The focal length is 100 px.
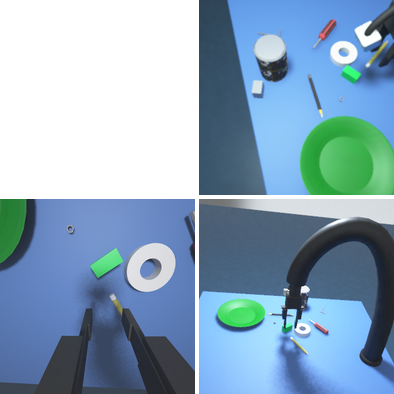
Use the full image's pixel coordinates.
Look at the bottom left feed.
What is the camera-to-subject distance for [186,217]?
14.3 cm

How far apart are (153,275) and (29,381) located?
0.435 metres

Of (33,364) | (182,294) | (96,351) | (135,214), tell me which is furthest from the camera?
(33,364)

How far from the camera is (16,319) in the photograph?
0.704 ft

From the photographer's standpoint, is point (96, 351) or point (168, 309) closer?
point (168, 309)

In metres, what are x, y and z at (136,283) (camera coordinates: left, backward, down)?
(-0.063, -0.161, -0.021)

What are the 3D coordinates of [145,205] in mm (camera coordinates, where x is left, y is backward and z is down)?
(-66, -138, -126)

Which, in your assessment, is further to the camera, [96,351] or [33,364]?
[33,364]

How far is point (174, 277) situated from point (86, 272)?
0.153 m

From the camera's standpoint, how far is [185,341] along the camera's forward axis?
0.229 meters

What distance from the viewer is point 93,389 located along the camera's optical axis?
1.426m

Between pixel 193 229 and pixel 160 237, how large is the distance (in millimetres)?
46

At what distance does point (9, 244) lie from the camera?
0.466 ft

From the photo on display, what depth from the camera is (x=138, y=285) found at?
0.162 m

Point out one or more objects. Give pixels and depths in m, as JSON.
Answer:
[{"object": "block", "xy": [106, 262], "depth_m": 0.141}, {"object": "pencil", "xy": [116, 303], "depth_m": 0.185}, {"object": "nut", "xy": [68, 227], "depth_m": 0.147}]

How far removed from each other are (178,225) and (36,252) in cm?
22.1

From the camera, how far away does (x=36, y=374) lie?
0.935ft

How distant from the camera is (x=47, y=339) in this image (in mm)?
235
